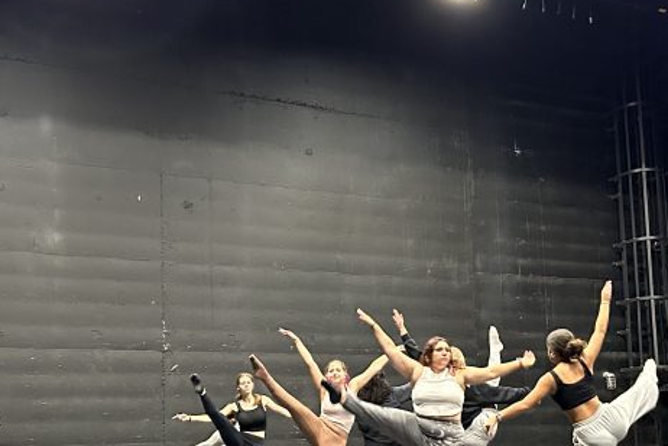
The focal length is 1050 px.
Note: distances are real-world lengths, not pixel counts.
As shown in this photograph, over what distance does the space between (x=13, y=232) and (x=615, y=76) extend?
32.0 feet

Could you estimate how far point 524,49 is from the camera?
53.4ft

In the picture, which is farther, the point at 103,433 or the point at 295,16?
the point at 295,16

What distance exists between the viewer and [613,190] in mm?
16652

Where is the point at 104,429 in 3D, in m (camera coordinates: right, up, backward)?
(-2.66, -2.39, -12.13)

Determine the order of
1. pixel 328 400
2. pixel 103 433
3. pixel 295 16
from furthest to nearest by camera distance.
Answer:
pixel 295 16, pixel 103 433, pixel 328 400

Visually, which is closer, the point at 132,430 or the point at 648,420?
the point at 132,430

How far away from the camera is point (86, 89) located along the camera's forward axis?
13.0m

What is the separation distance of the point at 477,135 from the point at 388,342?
8127mm

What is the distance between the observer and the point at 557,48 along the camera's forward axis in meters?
16.6

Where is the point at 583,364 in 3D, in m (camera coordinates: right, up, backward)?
(1.55, -0.88, -6.48)

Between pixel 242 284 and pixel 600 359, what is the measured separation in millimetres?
6022

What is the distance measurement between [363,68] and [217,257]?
357 centimetres

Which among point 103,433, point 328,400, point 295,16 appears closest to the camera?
point 328,400

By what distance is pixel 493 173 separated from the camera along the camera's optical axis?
1562cm

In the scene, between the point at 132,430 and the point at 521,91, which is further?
the point at 521,91

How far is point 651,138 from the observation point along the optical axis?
16762mm

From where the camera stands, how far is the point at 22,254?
1223cm

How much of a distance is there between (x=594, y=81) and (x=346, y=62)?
4473 mm

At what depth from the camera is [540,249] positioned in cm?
1577

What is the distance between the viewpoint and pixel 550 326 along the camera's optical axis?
15543 mm

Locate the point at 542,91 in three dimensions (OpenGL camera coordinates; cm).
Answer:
(322, 201, -1634)

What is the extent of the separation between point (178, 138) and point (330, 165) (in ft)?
7.05
